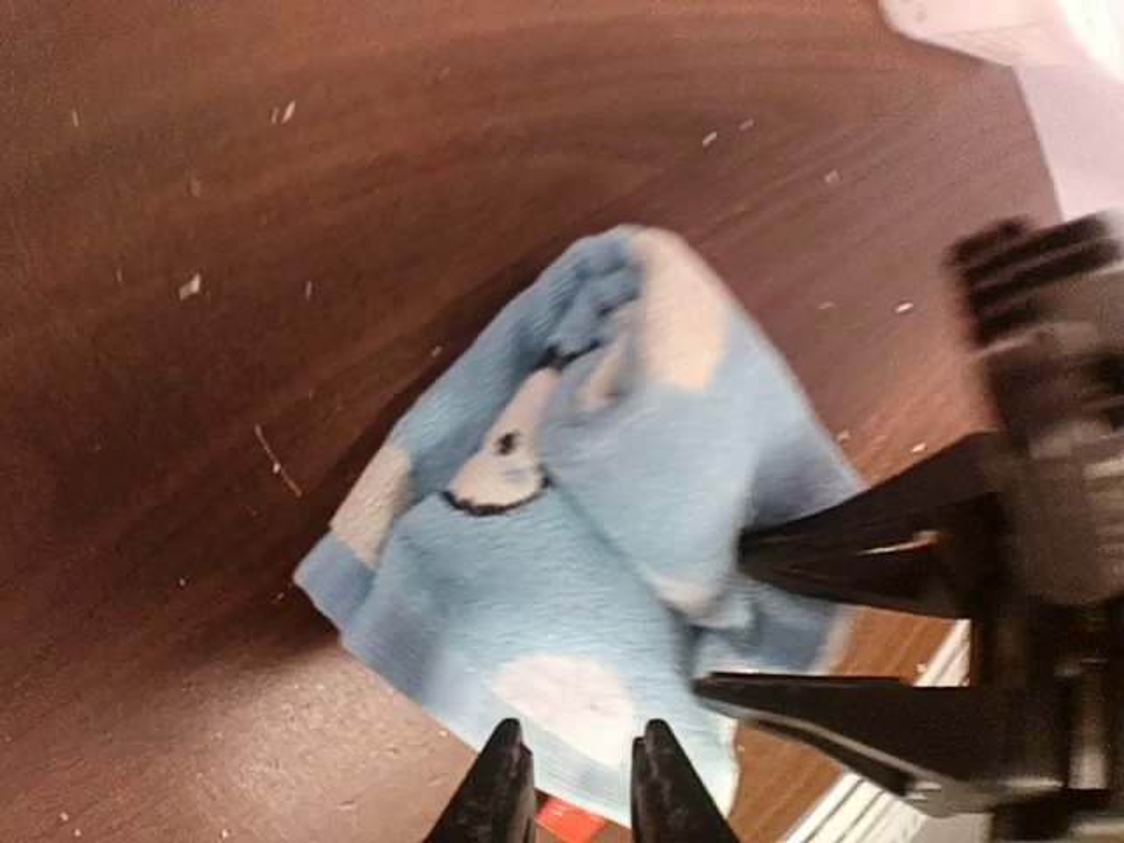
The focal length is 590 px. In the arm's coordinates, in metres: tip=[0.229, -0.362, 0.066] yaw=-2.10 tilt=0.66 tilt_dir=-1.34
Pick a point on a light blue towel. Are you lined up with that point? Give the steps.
Light blue towel: at (524, 561)
Spot straight below the gripper: (504, 676)
Error right in the image ≈ 0.004 m
Error up in the image ≈ 0.028 m
Image right, in the arm's axes = (cos(yaw), sin(yaw)) = (cos(-2.10), sin(-2.10)) = (-0.505, -0.863)
Image up, in the arm's axes = (-sin(yaw), cos(yaw)) = (0.863, -0.505)
Move = error right × image right + error up × image up = 0.004 × (-0.505, -0.863) + 0.028 × (0.863, -0.505) = (0.022, -0.018) m
New position = tip + move = (0.229, -0.362) + (0.022, -0.018) = (0.251, -0.380) m
Length of the move = √(0.022² + (-0.018)²) = 0.028 m
Lined up (within 0.02 m)? 0.028 ≥ 0.02, so no
